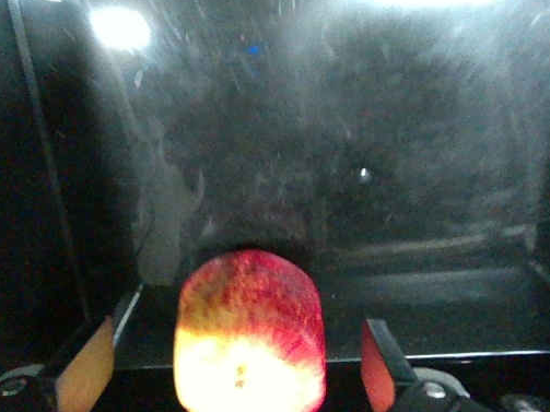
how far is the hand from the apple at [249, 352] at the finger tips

The gap from the gripper tips to the apple at [249, 352] is around 12 millimetres.

